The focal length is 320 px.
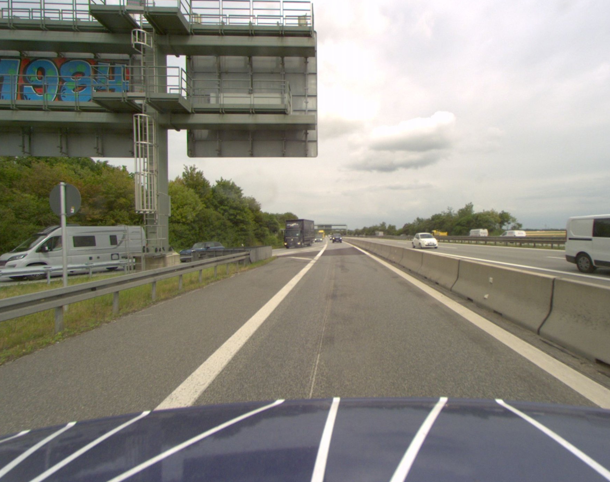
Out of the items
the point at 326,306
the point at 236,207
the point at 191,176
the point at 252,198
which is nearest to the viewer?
the point at 326,306

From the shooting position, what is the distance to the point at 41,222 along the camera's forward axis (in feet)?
84.2

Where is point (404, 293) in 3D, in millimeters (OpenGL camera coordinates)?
(2700, -1420, -8348)

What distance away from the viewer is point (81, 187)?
27944 mm

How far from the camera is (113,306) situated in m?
7.04

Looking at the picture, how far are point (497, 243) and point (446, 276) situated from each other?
2917 cm

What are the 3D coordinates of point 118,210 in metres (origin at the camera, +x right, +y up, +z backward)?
(-15.48, 2.56, -28.38)

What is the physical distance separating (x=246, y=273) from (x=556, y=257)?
1251cm

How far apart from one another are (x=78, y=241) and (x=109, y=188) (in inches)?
530

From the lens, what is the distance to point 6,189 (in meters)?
25.5

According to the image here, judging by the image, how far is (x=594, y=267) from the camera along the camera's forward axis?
9.24 m

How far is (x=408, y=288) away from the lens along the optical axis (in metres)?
9.13

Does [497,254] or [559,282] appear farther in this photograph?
[497,254]

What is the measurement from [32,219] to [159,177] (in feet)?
55.3

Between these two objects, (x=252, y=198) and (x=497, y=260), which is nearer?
(x=497, y=260)

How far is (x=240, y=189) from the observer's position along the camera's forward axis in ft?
142

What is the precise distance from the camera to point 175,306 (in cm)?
810

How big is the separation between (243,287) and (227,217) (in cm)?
3131

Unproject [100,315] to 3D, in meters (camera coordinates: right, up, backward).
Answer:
(-4.33, -1.59, -7.28)

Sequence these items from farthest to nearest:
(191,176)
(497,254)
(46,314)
(191,176) > (497,254) > (46,314)

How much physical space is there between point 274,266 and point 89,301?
11340 millimetres

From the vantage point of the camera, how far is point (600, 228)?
29.3 ft

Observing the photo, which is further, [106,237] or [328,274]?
[106,237]
